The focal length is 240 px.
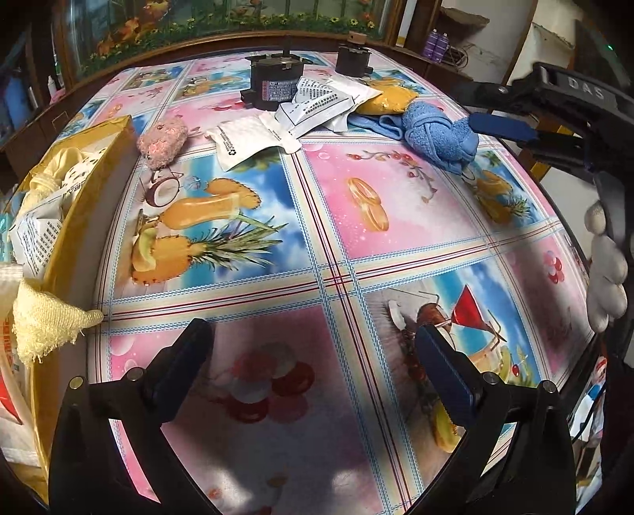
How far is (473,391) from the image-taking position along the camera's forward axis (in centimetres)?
5.8

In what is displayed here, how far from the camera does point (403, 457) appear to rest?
0.286ft

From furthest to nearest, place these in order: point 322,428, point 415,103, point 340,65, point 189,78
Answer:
point 340,65 > point 189,78 > point 415,103 > point 322,428

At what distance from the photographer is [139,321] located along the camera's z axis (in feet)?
0.353

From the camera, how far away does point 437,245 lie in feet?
0.529

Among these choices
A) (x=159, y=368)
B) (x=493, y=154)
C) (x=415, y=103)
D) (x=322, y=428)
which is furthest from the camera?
(x=493, y=154)

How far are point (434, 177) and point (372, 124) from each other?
0.301 feet

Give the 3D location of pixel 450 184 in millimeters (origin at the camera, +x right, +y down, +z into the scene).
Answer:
(134, -73, 205)

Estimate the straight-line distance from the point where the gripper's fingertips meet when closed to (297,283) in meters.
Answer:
0.023

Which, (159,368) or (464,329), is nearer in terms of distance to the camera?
(159,368)

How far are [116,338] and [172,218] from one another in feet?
0.287

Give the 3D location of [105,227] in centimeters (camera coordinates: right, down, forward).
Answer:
(-14.9, -2.3, 12.6)

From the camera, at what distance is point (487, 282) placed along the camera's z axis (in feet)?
0.492

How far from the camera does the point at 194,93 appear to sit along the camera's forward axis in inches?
10.26

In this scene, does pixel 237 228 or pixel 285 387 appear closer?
pixel 285 387

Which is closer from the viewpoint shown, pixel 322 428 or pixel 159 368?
pixel 159 368

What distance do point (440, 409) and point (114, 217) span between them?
25.4cm

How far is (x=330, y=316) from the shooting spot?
0.125 metres

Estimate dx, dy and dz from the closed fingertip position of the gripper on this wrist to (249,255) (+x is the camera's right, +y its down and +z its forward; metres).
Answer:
(-0.037, -0.037, 0.008)

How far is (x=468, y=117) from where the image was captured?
5.75 inches

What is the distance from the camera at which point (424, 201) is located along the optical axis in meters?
0.184

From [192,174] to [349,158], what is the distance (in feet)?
0.437

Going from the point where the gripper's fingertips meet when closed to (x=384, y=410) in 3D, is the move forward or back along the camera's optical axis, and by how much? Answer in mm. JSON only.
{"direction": "back", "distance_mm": 29}

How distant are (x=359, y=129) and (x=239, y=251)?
187mm

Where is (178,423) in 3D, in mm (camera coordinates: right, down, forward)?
(-66, 80, 85)

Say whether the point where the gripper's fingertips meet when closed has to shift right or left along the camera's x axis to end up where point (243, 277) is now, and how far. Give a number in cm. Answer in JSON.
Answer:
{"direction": "left", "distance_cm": 3.9}
